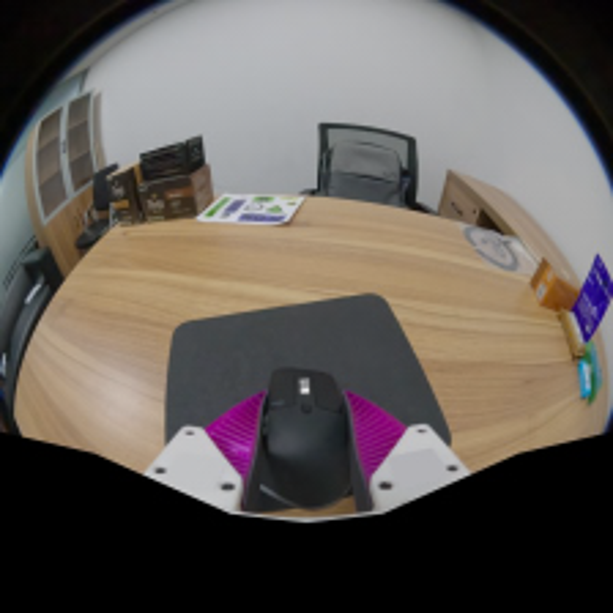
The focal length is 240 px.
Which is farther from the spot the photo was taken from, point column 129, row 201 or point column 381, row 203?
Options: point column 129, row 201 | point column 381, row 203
point column 381, row 203
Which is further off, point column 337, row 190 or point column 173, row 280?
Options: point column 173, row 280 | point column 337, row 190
point column 337, row 190
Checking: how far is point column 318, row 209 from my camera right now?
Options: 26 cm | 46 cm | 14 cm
46 cm
